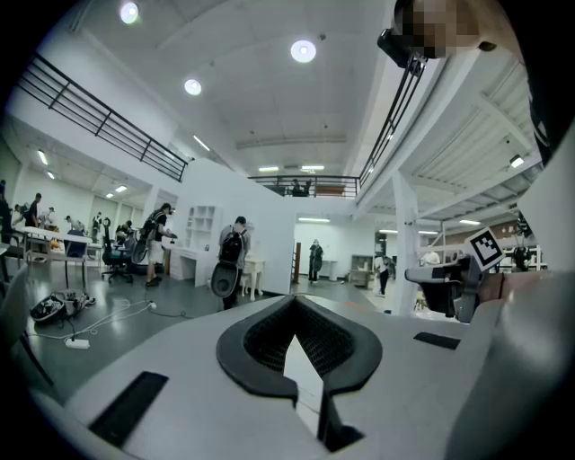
is the point at (355, 161) closer than 3.9 meters to the camera
A. No B. Yes
A. No
Is it the case that the point at (358, 195) lies farther from the camera than the point at (192, 260)?
A. No B. Yes
B. Yes
What's the depth to the point at (226, 217)?
A. 6.44 meters B. 3.14 meters
B. 3.14 meters
How much distance separates the camera from the point at (217, 250)?
A. 2.01 meters B. 1.35 meters C. 3.00 meters
C. 3.00 meters
Let me know the depth of the point at (296, 163).
A. 14.97 meters B. 7.33 meters
B. 7.33 meters
How far off is the point at (383, 120) from whoever took this picture?
A. 4.72 meters B. 3.05 meters
B. 3.05 meters
